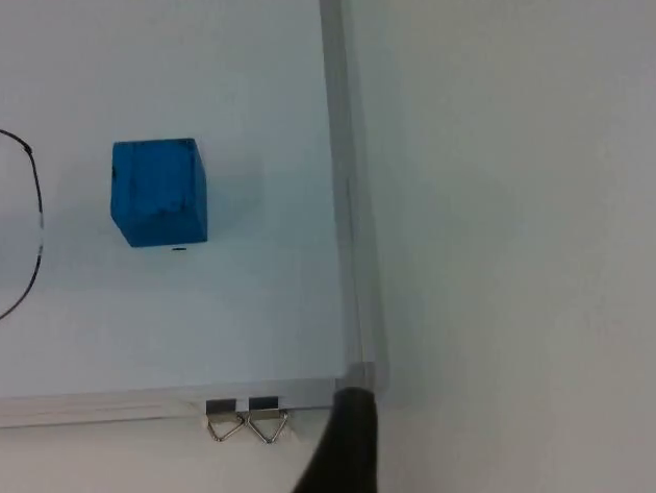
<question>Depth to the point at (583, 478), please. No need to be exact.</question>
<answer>I'd estimate 14 in.</answer>
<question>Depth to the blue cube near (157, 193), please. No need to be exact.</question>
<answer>I'd estimate 14 in.</answer>
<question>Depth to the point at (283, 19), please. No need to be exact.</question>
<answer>I'd estimate 19 in.</answer>
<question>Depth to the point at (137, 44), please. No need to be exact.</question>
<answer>I'd estimate 18 in.</answer>
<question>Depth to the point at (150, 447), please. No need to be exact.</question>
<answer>I'd estimate 14 in.</answer>
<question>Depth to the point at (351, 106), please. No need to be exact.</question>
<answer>I'd estimate 18 in.</answer>
